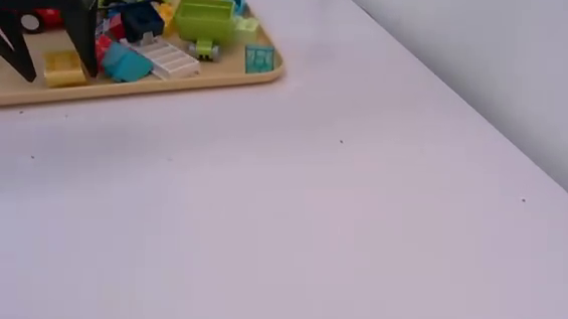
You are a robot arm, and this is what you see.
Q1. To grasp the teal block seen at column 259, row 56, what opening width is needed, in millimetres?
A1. 33

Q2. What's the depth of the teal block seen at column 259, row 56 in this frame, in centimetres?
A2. 44.7

